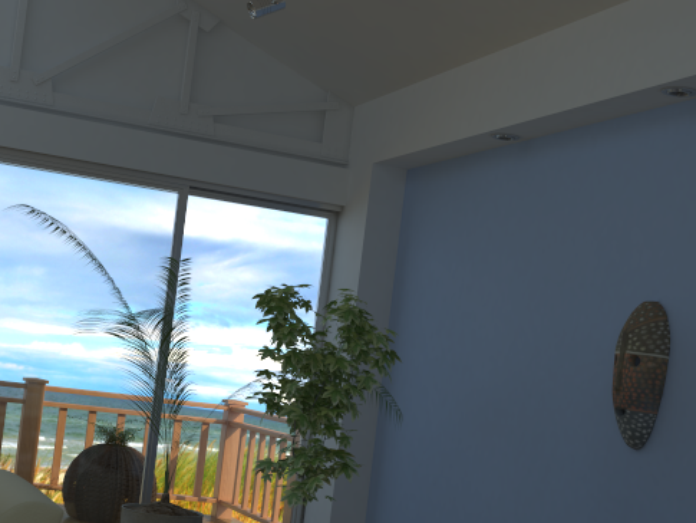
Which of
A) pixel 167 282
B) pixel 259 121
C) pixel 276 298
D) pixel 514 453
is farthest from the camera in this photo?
pixel 259 121

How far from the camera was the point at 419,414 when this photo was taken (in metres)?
6.22

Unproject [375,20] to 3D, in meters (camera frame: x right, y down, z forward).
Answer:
(0.12, -1.09, 5.91)

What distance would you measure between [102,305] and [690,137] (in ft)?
10.4

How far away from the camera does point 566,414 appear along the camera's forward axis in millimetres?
5047

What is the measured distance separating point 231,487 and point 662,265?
119 inches

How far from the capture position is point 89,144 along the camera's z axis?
6.43 m

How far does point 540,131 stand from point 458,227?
0.83 metres

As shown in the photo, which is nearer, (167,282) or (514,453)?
(514,453)

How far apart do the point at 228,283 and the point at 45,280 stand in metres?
0.99

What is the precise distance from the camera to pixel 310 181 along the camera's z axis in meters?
6.89

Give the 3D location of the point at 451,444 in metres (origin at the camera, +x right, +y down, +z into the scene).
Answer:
(0.48, 0.85, 5.88)

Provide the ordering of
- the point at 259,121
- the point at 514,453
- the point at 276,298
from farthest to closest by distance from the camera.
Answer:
1. the point at 259,121
2. the point at 514,453
3. the point at 276,298

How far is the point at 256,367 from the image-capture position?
686 centimetres

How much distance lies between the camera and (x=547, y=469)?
511cm

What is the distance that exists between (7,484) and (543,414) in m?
2.40

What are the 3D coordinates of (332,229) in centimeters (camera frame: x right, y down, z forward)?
(-9, -18, 704)

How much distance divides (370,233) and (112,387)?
1.56 m

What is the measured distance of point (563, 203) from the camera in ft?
17.4

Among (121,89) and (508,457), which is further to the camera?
(121,89)

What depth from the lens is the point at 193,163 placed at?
261 inches

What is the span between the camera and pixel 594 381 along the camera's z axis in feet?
16.1

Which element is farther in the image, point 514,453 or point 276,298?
point 514,453
